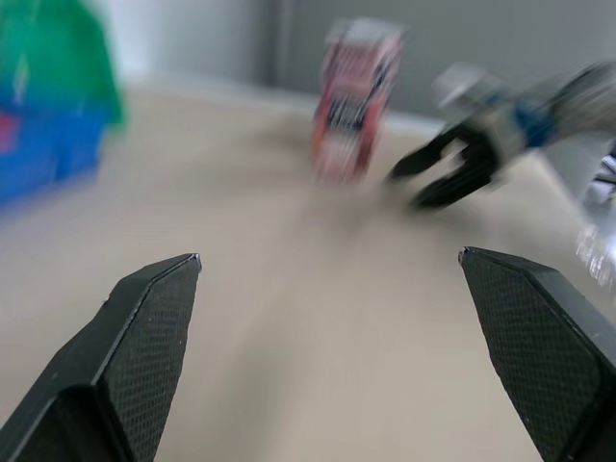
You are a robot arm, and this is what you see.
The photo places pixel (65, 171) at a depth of 33.0 centimeters.
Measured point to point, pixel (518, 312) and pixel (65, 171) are 36.6 centimeters apart.
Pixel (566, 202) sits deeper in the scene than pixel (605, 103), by 11.2 centimeters.
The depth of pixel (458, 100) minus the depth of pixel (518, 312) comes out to 28.7 centimeters.
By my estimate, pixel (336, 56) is 36.2 centimeters from the camera.
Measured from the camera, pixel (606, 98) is 32.7 centimeters away.
